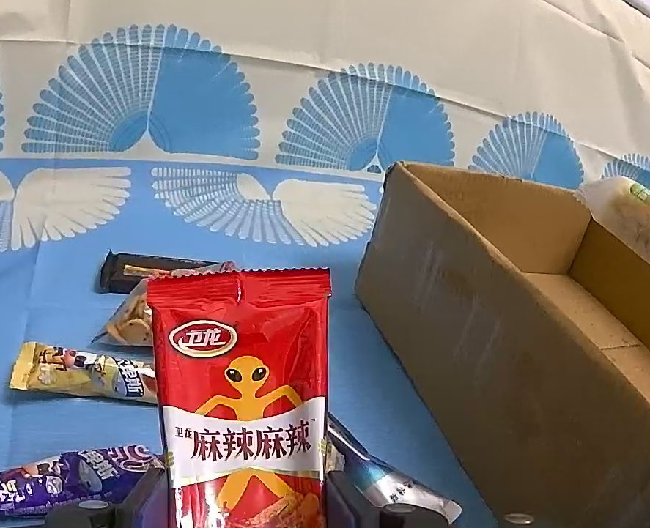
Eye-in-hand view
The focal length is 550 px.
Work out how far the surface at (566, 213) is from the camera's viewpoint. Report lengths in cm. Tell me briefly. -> 54.5 cm, roughly.
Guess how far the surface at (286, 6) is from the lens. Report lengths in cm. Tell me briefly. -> I'd say 62.0 cm.
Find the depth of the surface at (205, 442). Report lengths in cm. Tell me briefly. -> 14.9 cm or so.
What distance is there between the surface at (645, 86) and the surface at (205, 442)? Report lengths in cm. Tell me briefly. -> Best guess: 110.1 cm.
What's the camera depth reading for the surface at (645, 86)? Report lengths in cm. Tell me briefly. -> Approximately 90.6 cm.
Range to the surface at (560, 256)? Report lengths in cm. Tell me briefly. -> The surface at (560, 256) sits about 57.6 cm away.
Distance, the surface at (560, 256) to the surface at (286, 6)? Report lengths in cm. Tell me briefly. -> The distance is about 43.2 cm.
